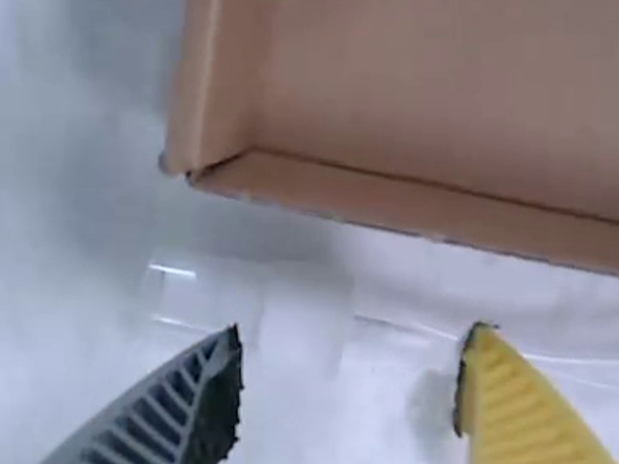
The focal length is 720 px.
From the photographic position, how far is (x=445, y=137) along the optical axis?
148mm

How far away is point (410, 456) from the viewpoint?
0.547 feet

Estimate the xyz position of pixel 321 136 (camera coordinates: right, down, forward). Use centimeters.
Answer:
(0.2, -1.9, 14.7)

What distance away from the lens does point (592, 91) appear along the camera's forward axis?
146mm

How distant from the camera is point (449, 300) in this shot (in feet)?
0.519

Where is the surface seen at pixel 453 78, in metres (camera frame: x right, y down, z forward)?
(0.029, -0.030, 0.145)

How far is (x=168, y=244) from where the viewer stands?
0.509 ft

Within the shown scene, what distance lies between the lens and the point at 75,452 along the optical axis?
0.096 metres

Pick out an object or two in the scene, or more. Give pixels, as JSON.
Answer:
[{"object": "clear plastic bottle", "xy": [310, 318]}, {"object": "brown cardboard box", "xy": [453, 216]}]

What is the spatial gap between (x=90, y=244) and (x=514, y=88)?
0.093 m

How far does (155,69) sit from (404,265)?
6.6cm

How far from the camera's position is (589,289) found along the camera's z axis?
0.158 m

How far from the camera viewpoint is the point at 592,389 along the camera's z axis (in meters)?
0.162

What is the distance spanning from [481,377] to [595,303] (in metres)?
0.053
